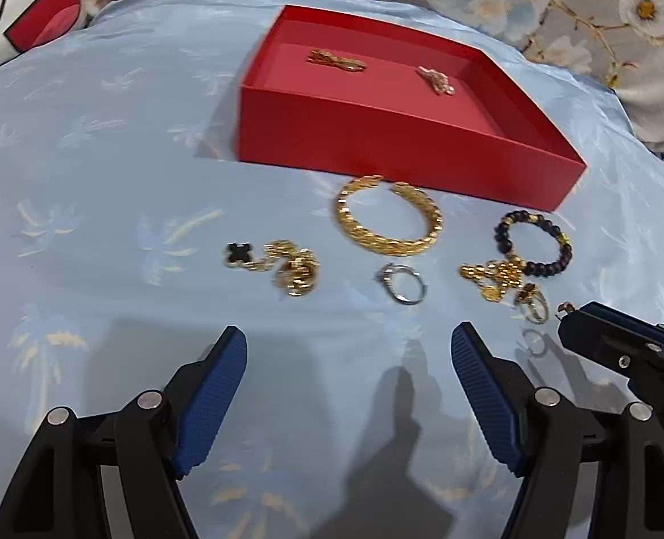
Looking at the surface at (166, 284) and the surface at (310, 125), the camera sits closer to the surface at (166, 284).
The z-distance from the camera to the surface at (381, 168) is 20 cm.
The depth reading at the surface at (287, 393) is 12 cm.
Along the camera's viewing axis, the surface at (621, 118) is 48 cm out.
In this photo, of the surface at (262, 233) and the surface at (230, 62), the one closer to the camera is the surface at (262, 233).
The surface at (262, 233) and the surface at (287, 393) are 8 cm apart.
